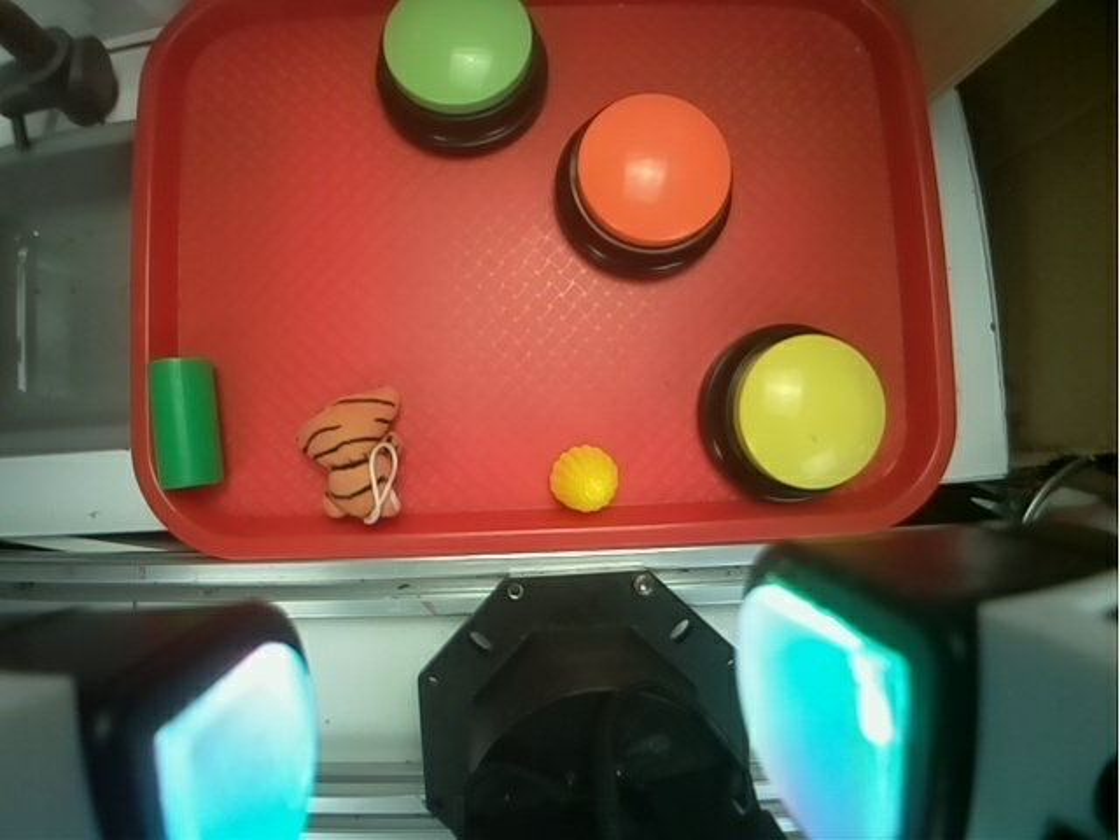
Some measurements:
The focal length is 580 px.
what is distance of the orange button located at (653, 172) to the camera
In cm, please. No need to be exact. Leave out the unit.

26

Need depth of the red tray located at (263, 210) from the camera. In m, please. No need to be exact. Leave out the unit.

0.30

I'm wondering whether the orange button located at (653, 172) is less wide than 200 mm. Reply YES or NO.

YES.

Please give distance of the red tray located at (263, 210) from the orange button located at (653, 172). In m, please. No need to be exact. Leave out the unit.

0.20

